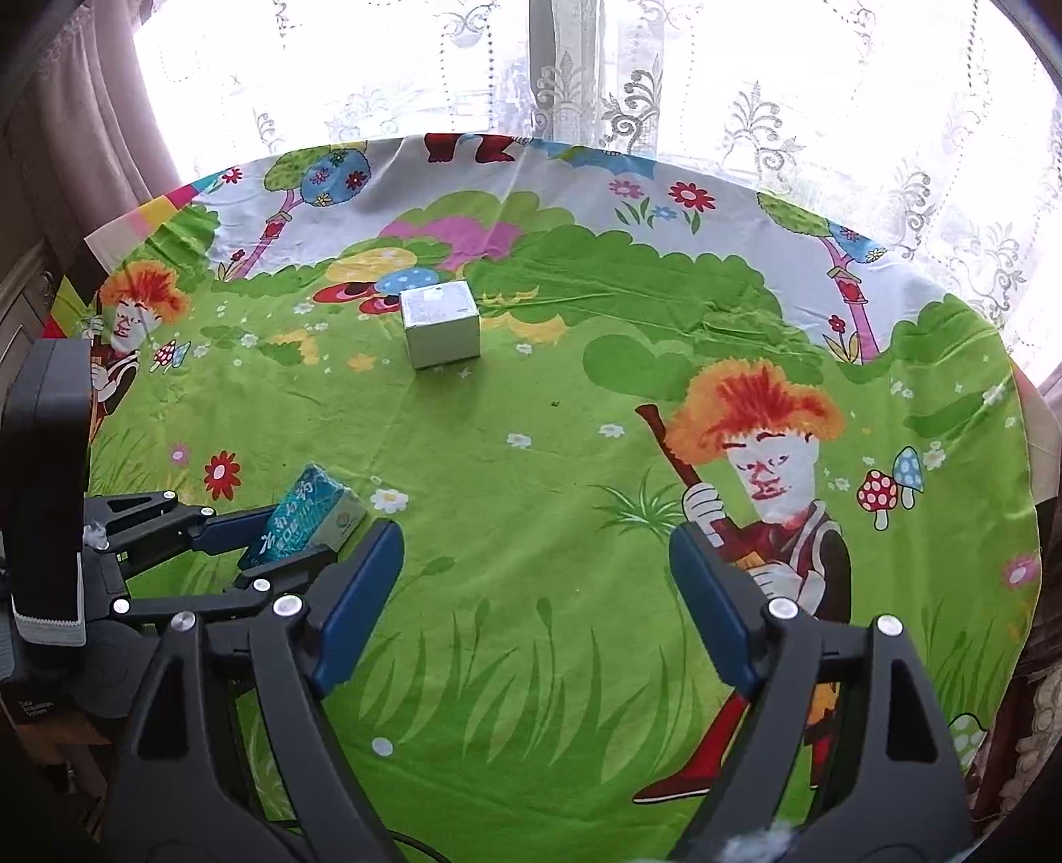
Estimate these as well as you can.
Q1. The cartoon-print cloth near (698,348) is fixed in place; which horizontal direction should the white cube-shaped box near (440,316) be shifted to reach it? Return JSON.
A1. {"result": "right"}

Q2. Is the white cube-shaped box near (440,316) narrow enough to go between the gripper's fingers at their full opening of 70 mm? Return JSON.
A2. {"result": true}

